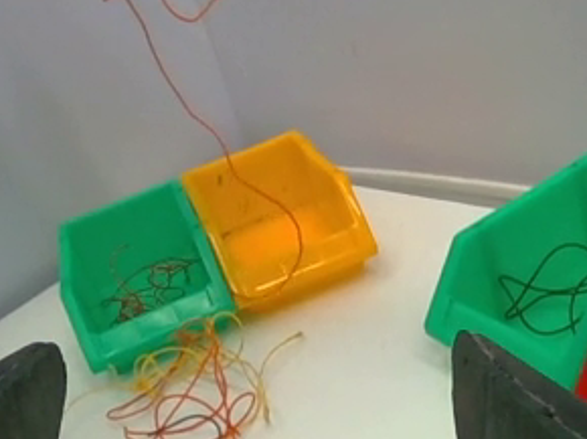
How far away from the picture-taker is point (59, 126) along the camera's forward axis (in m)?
0.824

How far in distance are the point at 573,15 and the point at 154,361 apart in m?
0.407

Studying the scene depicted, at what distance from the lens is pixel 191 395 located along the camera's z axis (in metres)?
0.578

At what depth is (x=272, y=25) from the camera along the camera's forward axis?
2.771ft

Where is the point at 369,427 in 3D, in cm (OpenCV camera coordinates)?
(4.7, 13.1, 49.6)

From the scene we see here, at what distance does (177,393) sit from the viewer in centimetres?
58.6

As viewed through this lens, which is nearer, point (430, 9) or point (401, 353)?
point (401, 353)

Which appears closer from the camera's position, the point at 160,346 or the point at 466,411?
the point at 466,411

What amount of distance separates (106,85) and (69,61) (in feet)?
0.155

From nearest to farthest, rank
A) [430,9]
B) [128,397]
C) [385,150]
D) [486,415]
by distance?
[486,415], [128,397], [430,9], [385,150]

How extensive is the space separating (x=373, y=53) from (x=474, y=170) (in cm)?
14.6

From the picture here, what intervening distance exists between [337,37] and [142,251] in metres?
0.280

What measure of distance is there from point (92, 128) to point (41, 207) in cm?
9.9

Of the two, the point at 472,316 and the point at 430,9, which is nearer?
the point at 472,316

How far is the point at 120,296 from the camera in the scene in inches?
28.12

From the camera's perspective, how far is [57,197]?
834mm

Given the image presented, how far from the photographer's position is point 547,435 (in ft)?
0.314

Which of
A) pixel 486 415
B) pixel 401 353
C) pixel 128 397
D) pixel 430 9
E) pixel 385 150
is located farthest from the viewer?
pixel 385 150

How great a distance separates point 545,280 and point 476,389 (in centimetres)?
43.3

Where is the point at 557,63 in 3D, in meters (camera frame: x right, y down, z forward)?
(0.205, -0.120, 0.627)

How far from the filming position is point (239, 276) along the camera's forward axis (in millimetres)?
624

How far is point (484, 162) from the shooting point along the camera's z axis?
735 mm

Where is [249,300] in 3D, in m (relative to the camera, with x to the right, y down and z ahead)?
(-0.034, 0.063, 0.614)
